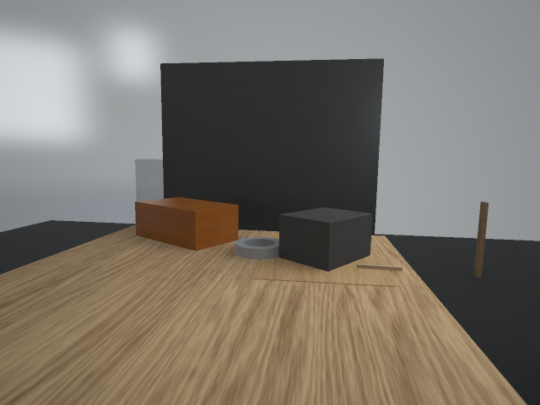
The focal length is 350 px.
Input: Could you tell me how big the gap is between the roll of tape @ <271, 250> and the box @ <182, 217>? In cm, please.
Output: 6.9 centimeters
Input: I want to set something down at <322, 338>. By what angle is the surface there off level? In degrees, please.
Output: 0 deg
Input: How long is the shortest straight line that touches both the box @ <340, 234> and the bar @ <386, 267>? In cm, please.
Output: 2.2 centimeters
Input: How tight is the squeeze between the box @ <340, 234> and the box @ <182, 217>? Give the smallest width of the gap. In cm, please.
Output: 18.8 centimeters
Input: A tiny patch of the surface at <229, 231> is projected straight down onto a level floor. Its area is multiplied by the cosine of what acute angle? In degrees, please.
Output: 90 deg
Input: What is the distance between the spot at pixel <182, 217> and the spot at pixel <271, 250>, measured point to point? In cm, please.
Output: 24.2 centimeters
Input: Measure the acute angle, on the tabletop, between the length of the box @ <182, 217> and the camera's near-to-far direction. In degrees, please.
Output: 52 deg
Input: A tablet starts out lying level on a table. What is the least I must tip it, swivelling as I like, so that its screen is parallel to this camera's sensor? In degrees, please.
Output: 82 deg
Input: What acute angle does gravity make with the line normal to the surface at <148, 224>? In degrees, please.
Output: 90 deg
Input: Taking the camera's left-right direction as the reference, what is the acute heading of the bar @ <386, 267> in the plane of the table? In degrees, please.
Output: 11 deg
